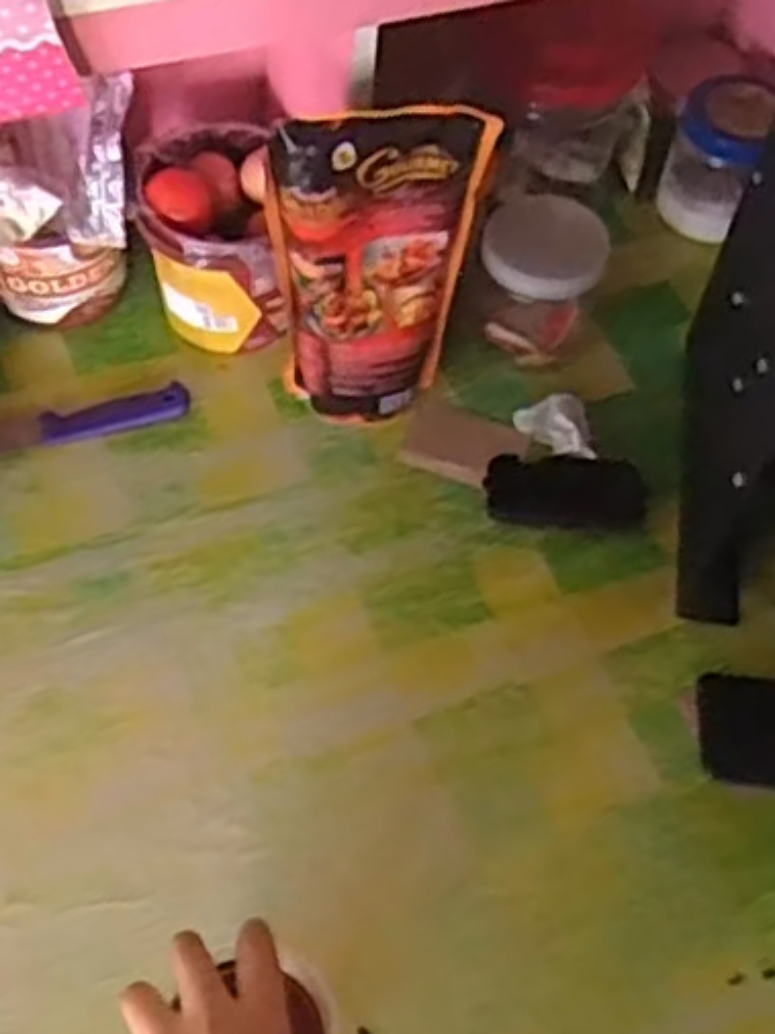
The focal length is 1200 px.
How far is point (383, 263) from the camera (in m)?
0.797
